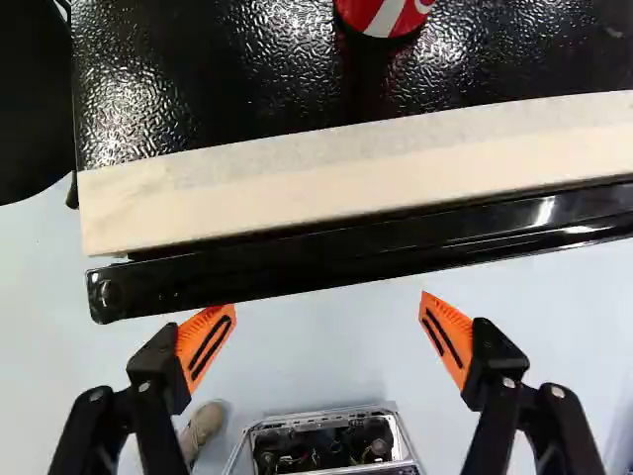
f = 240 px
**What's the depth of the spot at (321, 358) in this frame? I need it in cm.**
92.5 centimeters.

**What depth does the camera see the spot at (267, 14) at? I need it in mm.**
134 millimeters.

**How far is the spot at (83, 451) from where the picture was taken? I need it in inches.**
3.1 inches.

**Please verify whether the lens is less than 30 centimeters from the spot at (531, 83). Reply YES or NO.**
YES.

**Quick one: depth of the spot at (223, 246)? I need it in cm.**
13.5 centimeters.

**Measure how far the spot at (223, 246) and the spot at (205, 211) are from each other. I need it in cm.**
2.2 centimeters.

